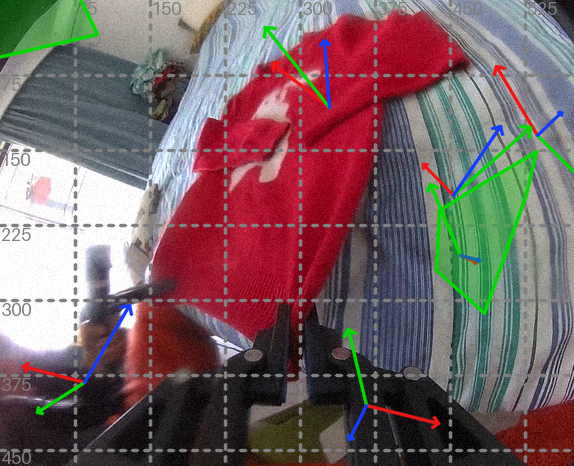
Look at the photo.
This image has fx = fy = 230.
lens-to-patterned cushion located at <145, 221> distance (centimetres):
70.9
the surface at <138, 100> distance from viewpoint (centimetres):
166.6
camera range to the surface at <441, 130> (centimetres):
12.8
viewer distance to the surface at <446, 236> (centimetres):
11.4
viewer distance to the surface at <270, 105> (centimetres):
31.5
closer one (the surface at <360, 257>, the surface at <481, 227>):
surface at <481, 227>
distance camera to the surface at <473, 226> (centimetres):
10.2
